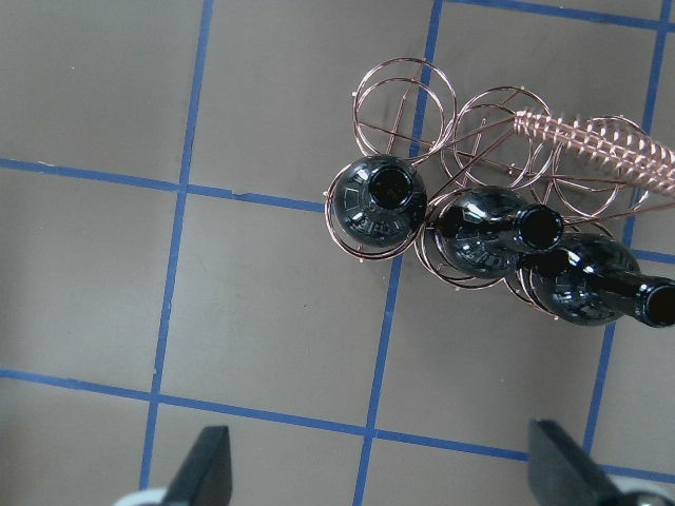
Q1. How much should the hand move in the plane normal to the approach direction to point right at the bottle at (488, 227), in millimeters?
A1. right 89 / up 60

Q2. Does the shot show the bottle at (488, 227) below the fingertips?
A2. no

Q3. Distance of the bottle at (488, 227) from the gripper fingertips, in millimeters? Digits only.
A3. 207

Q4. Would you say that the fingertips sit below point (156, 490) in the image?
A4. no

